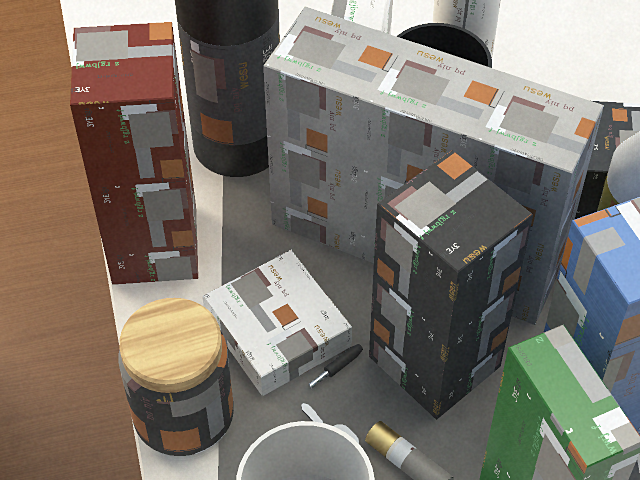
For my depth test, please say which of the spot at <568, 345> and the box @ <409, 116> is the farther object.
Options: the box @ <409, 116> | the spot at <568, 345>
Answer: the box @ <409, 116>
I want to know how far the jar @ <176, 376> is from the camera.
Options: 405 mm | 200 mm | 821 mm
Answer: 821 mm
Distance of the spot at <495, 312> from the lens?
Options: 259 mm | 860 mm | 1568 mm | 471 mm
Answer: 860 mm
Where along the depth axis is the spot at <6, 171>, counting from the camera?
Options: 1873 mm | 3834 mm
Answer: 1873 mm
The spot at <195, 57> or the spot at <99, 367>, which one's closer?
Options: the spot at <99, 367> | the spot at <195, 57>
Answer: the spot at <195, 57>
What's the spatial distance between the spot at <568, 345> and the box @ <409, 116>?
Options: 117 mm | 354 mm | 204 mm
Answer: 204 mm
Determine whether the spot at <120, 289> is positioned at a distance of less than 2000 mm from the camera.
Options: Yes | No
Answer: Yes
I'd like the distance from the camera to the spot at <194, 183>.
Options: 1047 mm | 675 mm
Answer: 1047 mm
